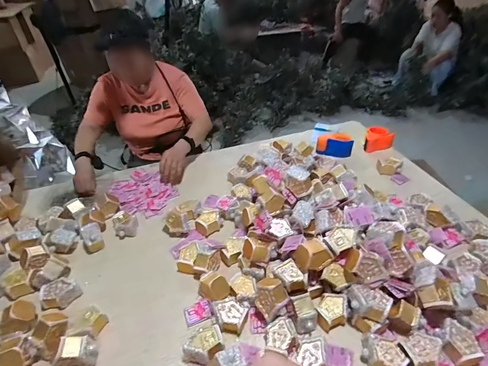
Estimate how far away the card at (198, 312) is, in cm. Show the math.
Endpoints: (185, 318), (211, 306)
Physical size: about 7.1 cm
Size in the image = sqrt((211 - 185)^2 + (318 - 306)^2) = 29 px
Focal length: about 300 px
Distance from the camera = focal length * physical size / size in the image = 300 * 7.1 / 29 = 73.4 cm
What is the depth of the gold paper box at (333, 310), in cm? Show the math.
Endpoints: (327, 293), (327, 332)
Physical size: about 9.0 cm
Size in the image = 332 - 293 = 39 px
Distance from the camera = focal length * physical size / size in the image = 300 * 9.0 / 39 = 69.2 cm
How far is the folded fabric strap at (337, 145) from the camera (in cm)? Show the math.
Endpoints: (316, 144), (353, 144)
Physical size: about 15.4 cm
Size in the image = 353 - 316 = 37 px
Distance from the camera = focal length * physical size / size in the image = 300 * 15.4 / 37 = 124.9 cm
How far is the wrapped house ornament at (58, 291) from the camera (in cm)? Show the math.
Endpoints: (39, 293), (83, 293)
Physical size: about 11.0 cm
Size in the image = 83 - 39 = 44 px
Distance from the camera = focal length * physical size / size in the image = 300 * 11.0 / 44 = 75.0 cm
